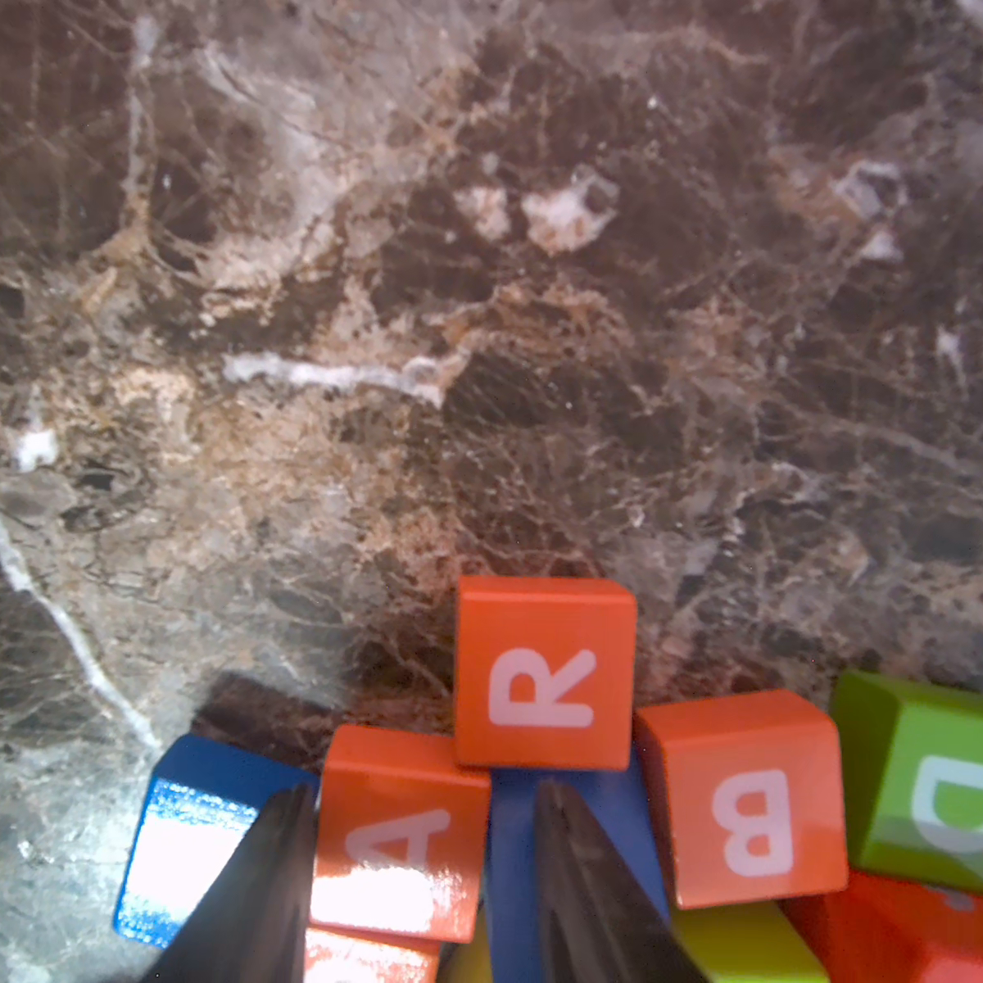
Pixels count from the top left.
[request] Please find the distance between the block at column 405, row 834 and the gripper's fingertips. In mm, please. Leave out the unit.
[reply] 3
